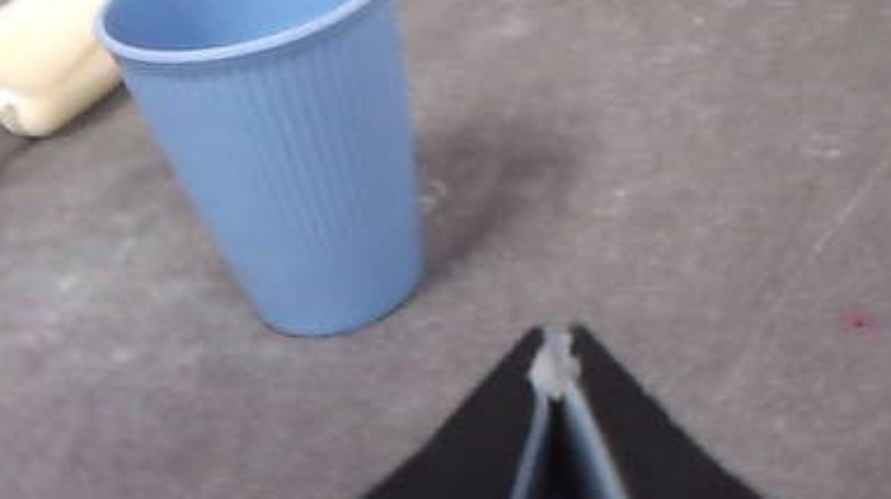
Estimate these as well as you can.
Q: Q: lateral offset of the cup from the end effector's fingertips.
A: 2.8 inches to the left.
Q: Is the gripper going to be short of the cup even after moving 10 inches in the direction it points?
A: No.
